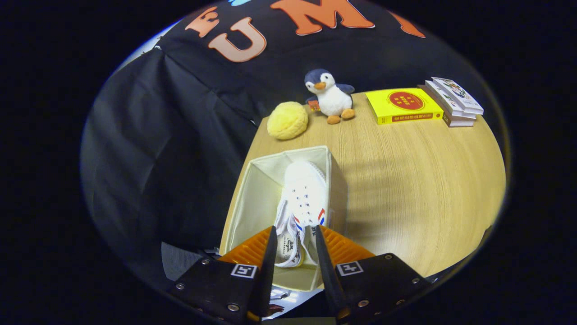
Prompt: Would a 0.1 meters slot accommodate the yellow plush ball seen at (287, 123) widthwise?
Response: no

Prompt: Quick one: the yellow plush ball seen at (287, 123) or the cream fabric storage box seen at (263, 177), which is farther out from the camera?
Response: the yellow plush ball

